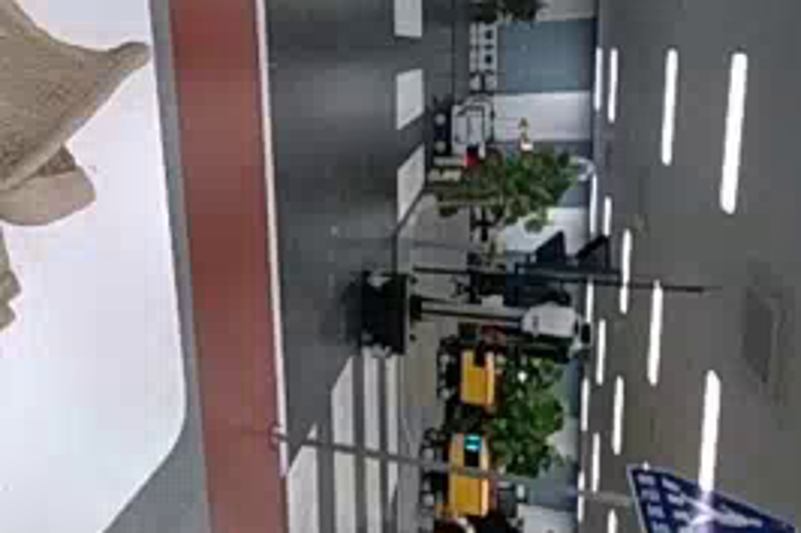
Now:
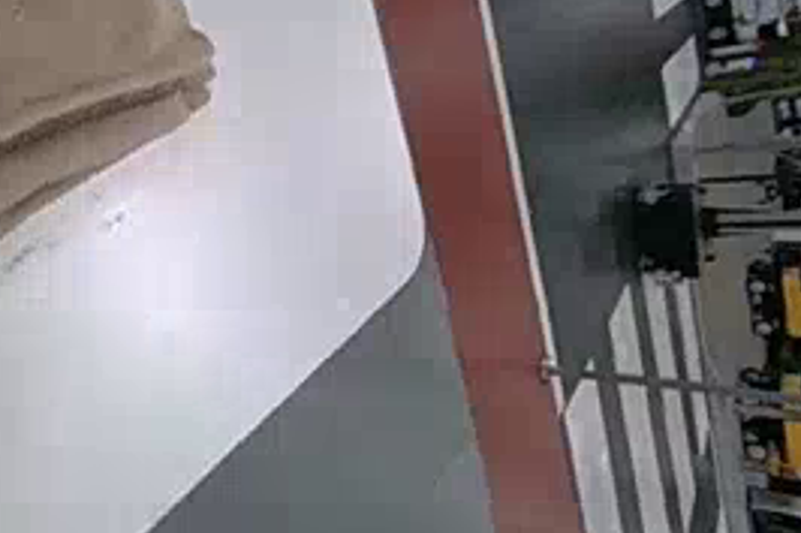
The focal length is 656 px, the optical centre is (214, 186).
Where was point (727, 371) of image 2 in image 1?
[415, 433]
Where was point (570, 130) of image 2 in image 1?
[321, 219]
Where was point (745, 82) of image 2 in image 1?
[453, 190]
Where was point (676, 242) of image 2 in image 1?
[390, 321]
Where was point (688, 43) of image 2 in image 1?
[418, 151]
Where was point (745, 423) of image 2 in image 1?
[423, 475]
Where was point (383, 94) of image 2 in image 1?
[167, 290]
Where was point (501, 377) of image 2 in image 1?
[237, 443]
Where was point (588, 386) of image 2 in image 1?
[308, 453]
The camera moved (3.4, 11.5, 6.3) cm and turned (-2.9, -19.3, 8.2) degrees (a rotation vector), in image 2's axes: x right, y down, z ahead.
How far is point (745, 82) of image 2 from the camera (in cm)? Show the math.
Same point in image 1: (453, 190)
Lens distortion: small
Without the rotation = (453, 190) rotated by (2.9, 19.3, -8.2) degrees = (746, 94)
Disparity in y = 94 - 82 = 12 px
Pixels from centre = 94 - 186 = -92 px
Depth = (focal length * move down - pixels from centre * move ahead) / disparity = (656 * 11.5 - (-92) * 6.3) / 12 = (7544 - (-579.6)) / 12 = 8123.6 / 12 = 677.0 cm
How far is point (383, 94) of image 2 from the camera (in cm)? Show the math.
Same point in image 1: (167, 290)
Lens distortion: small
Without the rotation = (167, 290) rotated by (2.9, 19.3, -8.2) degrees = (405, 249)
Disparity in y = 249 - 94 = 155 px
Pixels from centre = 249 - 186 = 63 px
Depth = (focal length * move down - pixels from centre * move ahead) / disparity = (656 * 11.5 - 63 * 6.3) / 155 = (7544 - 396.9) / 155 = 7147.1 / 155 = 46.1 cm
